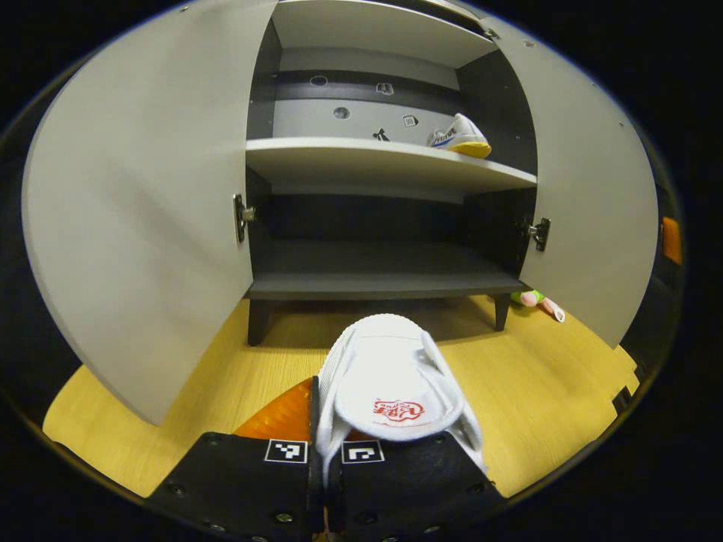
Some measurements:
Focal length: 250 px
Of pixel column 230, row 281 and pixel column 270, row 365, the one sitting further away is pixel column 270, row 365.
The depth of pixel column 501, row 232 is 40 cm.
Pixel column 186, row 240 appears at a camera distance of 13 cm.
The camera is separated from pixel column 409, row 150 by 23 cm.
The camera is separated from the cabinet at column 380, row 280 by 32 cm.
